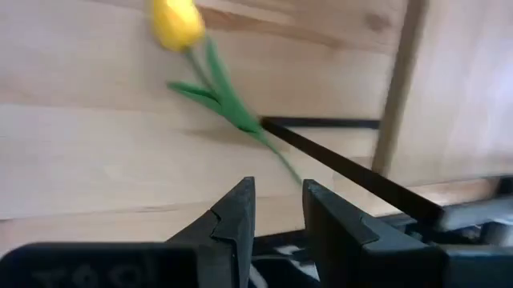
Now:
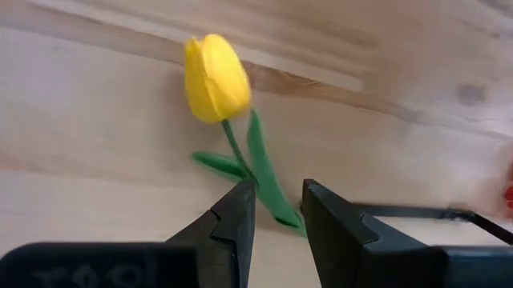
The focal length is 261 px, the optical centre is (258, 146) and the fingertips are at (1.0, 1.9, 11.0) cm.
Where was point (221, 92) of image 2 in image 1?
[180, 19]
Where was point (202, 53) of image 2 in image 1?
out of view
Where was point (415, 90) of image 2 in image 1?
[334, 22]
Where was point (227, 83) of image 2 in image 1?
[183, 13]
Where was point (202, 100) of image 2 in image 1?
[166, 27]
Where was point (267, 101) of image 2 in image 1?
[219, 36]
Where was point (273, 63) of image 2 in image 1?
[217, 4]
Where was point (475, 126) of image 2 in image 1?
[386, 48]
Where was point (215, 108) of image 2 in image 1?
[177, 32]
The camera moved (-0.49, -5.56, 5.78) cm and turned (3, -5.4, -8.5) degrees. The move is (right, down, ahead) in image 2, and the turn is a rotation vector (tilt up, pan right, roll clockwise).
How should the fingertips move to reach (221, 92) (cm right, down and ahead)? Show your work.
In image 1: (180, 19)
Lens distortion: small
With the camera's turn undone = (180, 19) rotated by (-3, 5.4, 8.5) degrees = (225, 30)
Parallax in y = 30 - 92 = -62 px
Pixels from centre = 30 - 146 = -116 px
Depth = (focal length * move down - pixels from centre * move ahead) / parallax = (261 * (-5.56) - (-116) * 5.78) / (-62) = (-1451.16 - (-670.48)) / (-62) = -780.68 / (-62) = 12.6 cm
Right of the camera = (x - centre x) * depth / focal length = (221 - 258) * 12.6 / 261 = -1.8 cm
Down from the camera = (y - centre y) * depth / focal length = (92 - 146) * 12.6 / 261 = -2.6 cm
From the fingertips = (right, down, depth) - fingertips = (-1.8, -2.6, 12.6) - (1.0, 1.9, 11.0) = (-2.8, -4.5, 1.6) cm
Between the fingers? no
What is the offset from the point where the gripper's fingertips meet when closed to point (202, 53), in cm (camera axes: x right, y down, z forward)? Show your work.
In image 1: out of view, so can't triangulate
Depth ~ 12.0 cm
Right of the camera = (x - centre x) * depth / focal length = (202 - 258) * 12.0 / 261 = -2.6 cm
Down from the camera = (y - centre y) * depth / focal length = (53 - 146) * 12.0 / 261 = -4.3 cm
From the fingertips = (right, down, depth) - fingertips = (-2.6, -4.3, 12.0) - (1.0, 1.9, 11.0) = (-3.6, -6.2, 1.0) cm
Between the fingers? no
